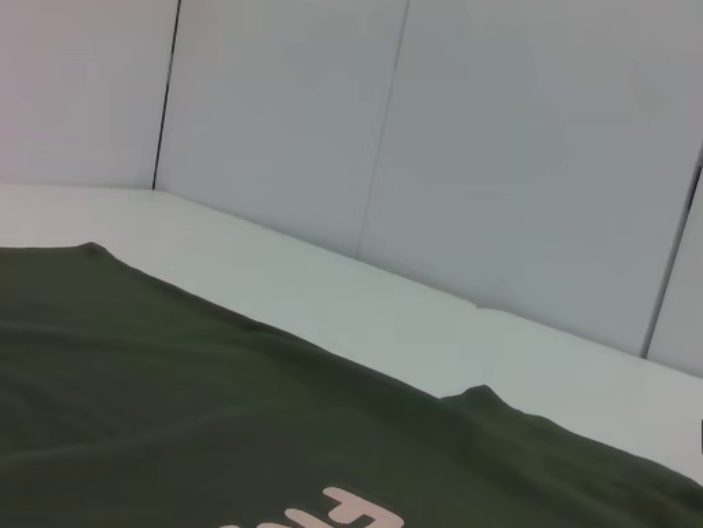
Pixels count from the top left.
Distance, the spot at pixel (570, 43) to the spot at pixel (289, 453)?
A) 557 mm
B) 1043 mm

A

Work out how far the spot at pixel (683, 220) is from the camera's viewpoint.
A) 2236 mm
B) 1319 mm
C) 778 mm
D) 3793 mm

C

What's the straight distance from the spot at pixel (4, 65) over to the spot at pixel (326, 437)?
A) 704 mm
B) 503 mm

A

Can you tell how far the spot at pixel (678, 303) is from the camera?
A) 186 mm
B) 382 mm
C) 1612 mm
D) 785 mm

D

Out of the spot at pixel (326, 437) and the spot at pixel (570, 43), which is closer in?
A) the spot at pixel (326, 437)
B) the spot at pixel (570, 43)

A

